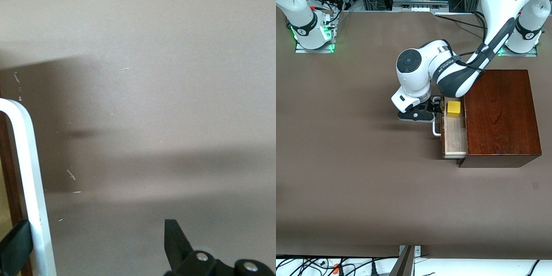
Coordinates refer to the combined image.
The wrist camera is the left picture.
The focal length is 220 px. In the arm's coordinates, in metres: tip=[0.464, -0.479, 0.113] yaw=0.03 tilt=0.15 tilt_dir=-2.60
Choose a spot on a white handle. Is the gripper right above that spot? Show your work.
White handle: pixel (32, 172)
Spot straight below the gripper: (117, 175)
Gap right in the image ~ -0.038 m
Gap up in the image ~ 0.045 m
Image right, in the arm's axes = (cos(yaw), sin(yaw)) = (cos(0.03), sin(0.03)) = (1.000, 0.030)
Image up, in the arm's axes = (-sin(yaw), cos(yaw)) = (-0.030, 1.000)
Move = gap right * image right + gap up * image up = -0.038 * (1.000, 0.030) + 0.045 * (-0.030, 1.000) = (-0.039, 0.044) m
Target = tip + move = (0.464, -0.479) + (-0.039, 0.044) = (0.425, -0.435) m
Distance to move = sqrt((-0.039)**2 + 0.044**2) = 0.059 m
Lined up (within 0.02 m)? 0.059 >= 0.02, so no
